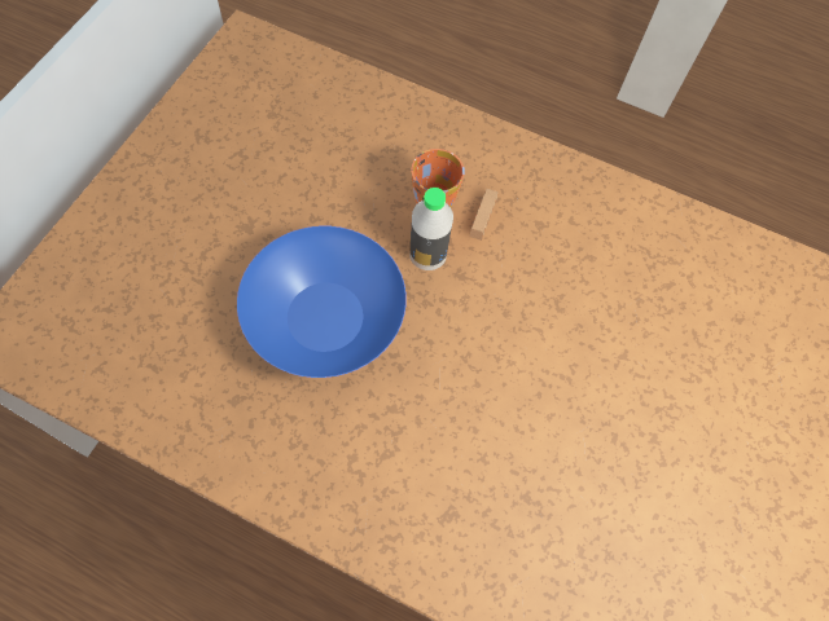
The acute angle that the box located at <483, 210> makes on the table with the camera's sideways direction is 70°.
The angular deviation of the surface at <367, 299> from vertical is 55°.
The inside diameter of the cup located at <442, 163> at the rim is 2.9 in.
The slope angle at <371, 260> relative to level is 48°.
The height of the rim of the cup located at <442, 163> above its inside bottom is 4.2 in.
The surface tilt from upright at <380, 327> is 49°.
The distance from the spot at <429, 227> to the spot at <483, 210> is 6.4 in.
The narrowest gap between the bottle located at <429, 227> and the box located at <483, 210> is 1.8 in.
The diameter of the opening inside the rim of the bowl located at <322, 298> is 9.4 in.
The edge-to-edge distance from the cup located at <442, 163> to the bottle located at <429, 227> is 0.4 in.
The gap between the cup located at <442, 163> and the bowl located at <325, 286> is 3.9 in.
